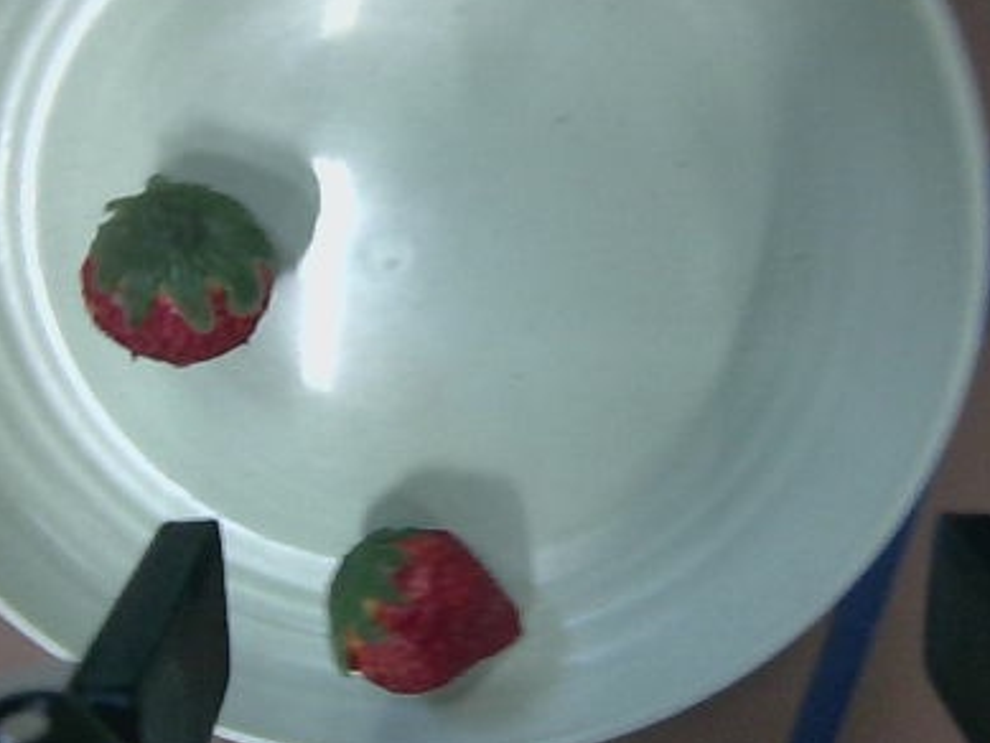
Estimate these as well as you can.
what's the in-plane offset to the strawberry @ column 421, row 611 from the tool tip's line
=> Left 26mm, down 41mm.
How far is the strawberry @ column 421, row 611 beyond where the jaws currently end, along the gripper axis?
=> Roughly 61mm.
